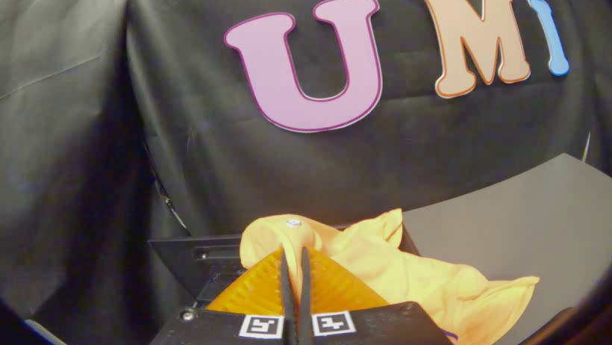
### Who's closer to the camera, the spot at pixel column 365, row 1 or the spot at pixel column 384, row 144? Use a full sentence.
Comparing the spot at pixel column 365, row 1 and the spot at pixel column 384, row 144, the smaller distance from the camera belongs to the spot at pixel column 365, row 1.

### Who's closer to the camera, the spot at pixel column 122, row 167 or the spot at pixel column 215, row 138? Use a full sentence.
Comparing the spot at pixel column 122, row 167 and the spot at pixel column 215, row 138, the smaller distance from the camera belongs to the spot at pixel column 122, row 167.

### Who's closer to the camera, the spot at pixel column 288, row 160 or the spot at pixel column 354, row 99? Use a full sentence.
Comparing the spot at pixel column 288, row 160 and the spot at pixel column 354, row 99, the smaller distance from the camera belongs to the spot at pixel column 354, row 99.

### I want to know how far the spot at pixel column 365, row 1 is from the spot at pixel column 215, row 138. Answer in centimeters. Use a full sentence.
Measured point to point, the spot at pixel column 365, row 1 and the spot at pixel column 215, row 138 are 45.1 centimeters apart.

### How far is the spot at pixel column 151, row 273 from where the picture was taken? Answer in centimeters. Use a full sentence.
The estimated depth of the spot at pixel column 151, row 273 from the camera is 43.2 centimeters.

